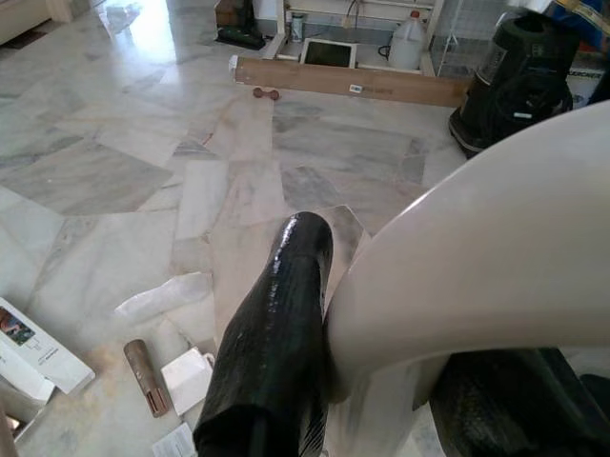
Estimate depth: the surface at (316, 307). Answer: 64 millimeters
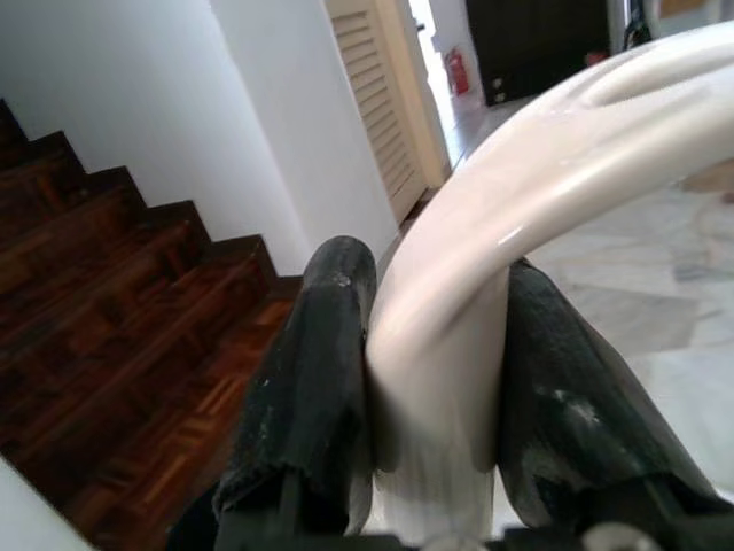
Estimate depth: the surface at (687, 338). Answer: 1028 millimeters
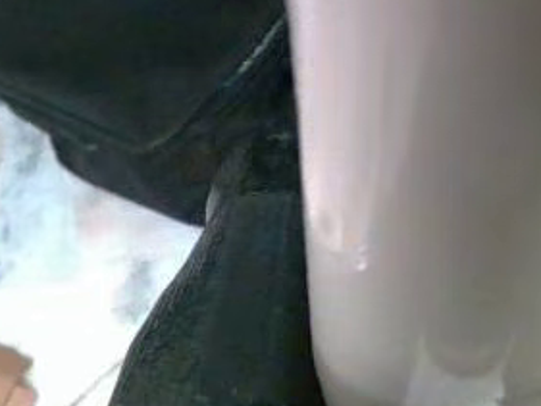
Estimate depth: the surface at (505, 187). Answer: 56 millimeters
